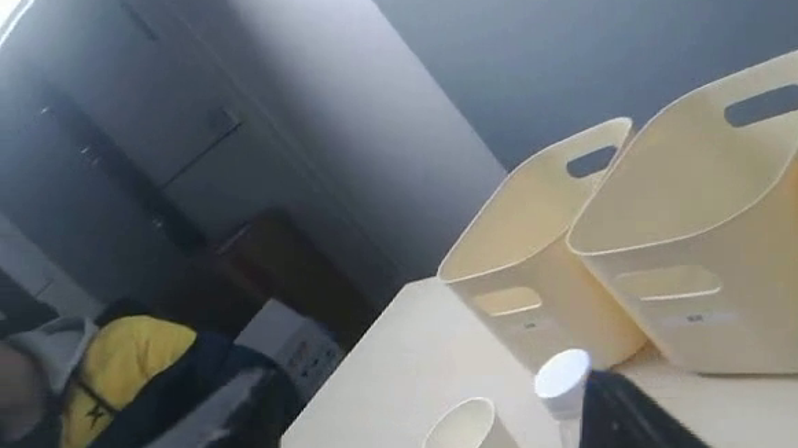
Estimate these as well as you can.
In a top-to-bottom list of what's in the photo, would the handle cutout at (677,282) be placed after the bottle at (558,385)? -> no
If the picture were mirrored top-to-bottom, would the handle cutout then sit nearer the bottom edge than the bottle at (558,385)? -> yes
Suppose a robot must pull the bottle at (558,385), not push it, so it ends up further off-centre in the image. Which side of the bottle at (558,385) should the gripper hold, left or right? -> right
If I widen the canvas only on the side where the handle cutout lies relative to the gripper, do I extend the right or left edge? -> right
